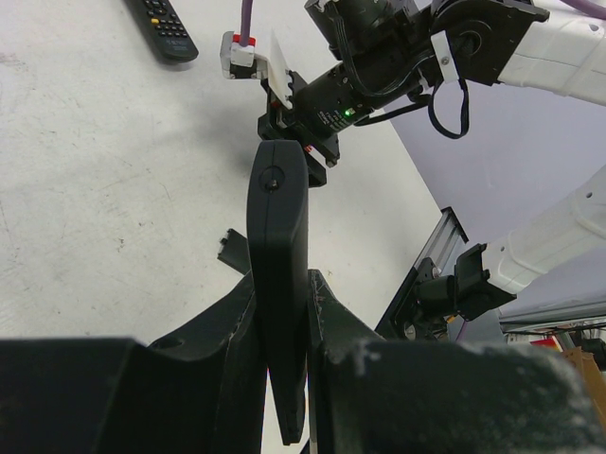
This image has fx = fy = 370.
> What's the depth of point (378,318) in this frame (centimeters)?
It's roughly 53.3 cm from the lens.
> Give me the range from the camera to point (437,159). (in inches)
Depth: 31.6 in.
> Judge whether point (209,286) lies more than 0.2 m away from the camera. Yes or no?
yes
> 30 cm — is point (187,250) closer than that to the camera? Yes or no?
no
